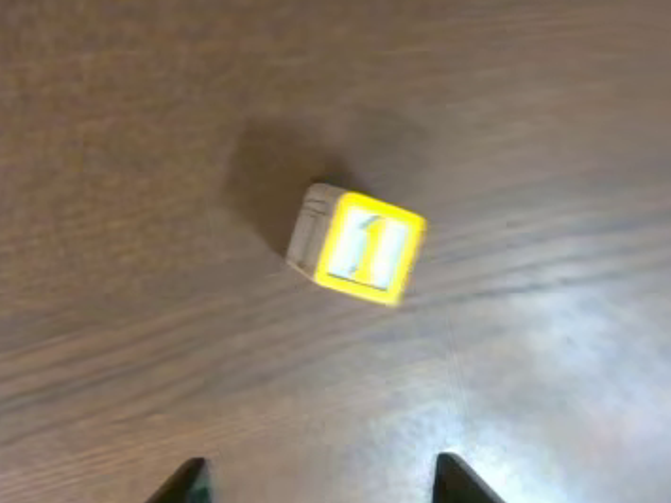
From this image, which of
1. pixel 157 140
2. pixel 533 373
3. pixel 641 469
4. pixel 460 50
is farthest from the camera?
pixel 641 469

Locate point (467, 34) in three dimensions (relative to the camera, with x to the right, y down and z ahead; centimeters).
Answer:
(4.7, -7.7, 22.2)

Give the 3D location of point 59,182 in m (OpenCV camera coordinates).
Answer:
(-0.083, -0.021, 0.184)

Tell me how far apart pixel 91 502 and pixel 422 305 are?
138mm

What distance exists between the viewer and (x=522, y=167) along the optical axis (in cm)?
24.1

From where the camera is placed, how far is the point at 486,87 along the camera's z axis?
22.9 centimetres

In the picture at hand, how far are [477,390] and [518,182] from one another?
0.285 feet

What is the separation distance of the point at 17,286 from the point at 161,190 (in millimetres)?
52

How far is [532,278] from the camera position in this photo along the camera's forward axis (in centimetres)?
25.4

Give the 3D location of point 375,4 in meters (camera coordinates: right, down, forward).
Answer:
(0.013, -0.083, 0.208)

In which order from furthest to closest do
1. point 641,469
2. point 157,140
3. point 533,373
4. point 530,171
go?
point 641,469
point 533,373
point 530,171
point 157,140

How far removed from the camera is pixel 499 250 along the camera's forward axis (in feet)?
0.80

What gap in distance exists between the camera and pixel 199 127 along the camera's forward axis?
19.6cm

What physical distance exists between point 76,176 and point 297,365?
0.10 metres

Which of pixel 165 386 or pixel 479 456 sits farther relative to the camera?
pixel 479 456

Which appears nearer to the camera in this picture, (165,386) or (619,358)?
(165,386)

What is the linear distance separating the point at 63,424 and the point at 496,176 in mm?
178

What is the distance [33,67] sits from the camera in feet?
0.58

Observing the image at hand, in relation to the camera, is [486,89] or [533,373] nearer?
[486,89]

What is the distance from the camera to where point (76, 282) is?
19.1 cm

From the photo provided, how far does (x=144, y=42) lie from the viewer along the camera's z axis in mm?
185

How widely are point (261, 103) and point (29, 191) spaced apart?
76 millimetres

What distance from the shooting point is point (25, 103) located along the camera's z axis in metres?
0.18
